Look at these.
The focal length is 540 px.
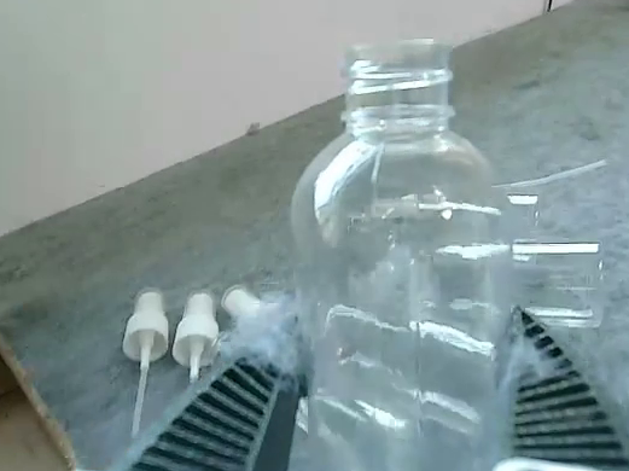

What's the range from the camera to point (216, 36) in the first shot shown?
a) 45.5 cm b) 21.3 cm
a
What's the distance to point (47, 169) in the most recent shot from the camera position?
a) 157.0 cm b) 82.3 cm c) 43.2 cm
c
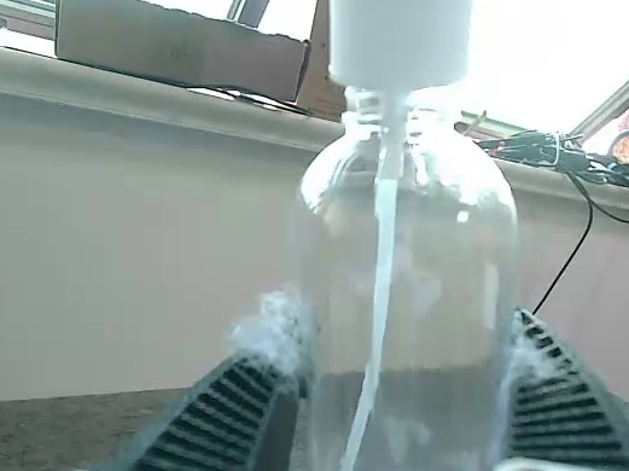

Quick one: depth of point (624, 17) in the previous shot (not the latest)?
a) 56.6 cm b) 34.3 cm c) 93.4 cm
a
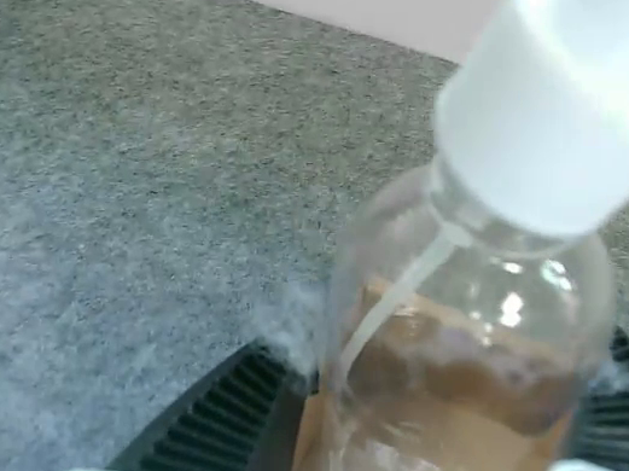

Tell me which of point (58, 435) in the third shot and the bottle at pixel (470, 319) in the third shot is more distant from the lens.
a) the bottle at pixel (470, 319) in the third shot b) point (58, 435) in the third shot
b
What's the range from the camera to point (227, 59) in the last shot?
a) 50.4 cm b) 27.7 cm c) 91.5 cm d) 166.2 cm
b
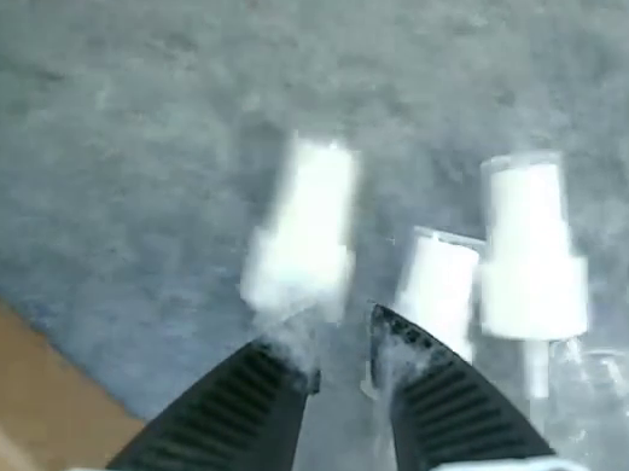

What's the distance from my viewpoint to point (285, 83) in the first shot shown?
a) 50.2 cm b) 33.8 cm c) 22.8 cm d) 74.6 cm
a
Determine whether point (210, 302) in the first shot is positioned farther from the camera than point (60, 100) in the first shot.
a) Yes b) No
b
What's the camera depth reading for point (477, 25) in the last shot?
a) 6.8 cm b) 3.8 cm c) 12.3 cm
c
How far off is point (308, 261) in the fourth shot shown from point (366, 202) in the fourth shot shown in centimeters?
2.0 cm.
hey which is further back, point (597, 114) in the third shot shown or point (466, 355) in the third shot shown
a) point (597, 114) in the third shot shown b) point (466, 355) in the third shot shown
b
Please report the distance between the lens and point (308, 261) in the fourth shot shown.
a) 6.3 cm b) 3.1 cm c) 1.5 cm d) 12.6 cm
d
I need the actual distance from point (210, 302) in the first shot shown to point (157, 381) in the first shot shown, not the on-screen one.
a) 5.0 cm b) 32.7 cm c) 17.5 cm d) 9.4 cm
a
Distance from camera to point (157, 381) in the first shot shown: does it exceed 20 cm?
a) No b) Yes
b
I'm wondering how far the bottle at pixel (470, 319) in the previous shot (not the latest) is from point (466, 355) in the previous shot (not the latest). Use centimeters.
0.8 cm.
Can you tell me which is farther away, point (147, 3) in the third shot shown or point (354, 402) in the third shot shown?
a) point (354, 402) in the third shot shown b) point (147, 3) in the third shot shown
b
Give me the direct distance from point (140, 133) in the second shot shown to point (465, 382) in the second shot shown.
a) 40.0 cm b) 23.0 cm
a
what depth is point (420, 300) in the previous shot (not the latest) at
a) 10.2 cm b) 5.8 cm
a
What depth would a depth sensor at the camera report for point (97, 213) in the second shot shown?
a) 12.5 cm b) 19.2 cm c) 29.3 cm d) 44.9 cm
d
